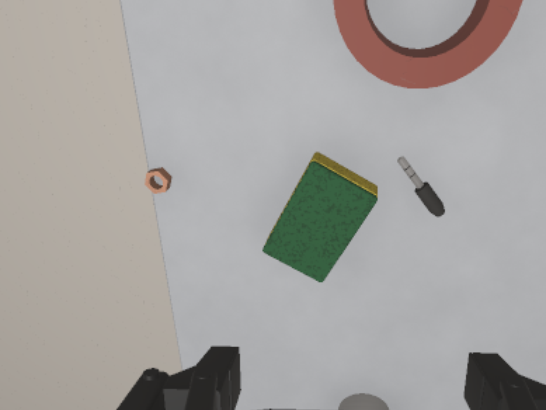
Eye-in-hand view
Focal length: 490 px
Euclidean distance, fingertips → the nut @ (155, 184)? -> 0.330 meters
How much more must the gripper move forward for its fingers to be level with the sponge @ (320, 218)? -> 0.250 meters
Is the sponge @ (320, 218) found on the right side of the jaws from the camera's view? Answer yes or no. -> no
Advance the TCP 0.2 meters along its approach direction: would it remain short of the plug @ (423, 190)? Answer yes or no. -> yes
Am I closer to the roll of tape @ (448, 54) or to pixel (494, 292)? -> the roll of tape @ (448, 54)
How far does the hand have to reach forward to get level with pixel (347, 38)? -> 0.202 meters
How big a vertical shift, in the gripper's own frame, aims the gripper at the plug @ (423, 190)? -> up by 0.023 meters
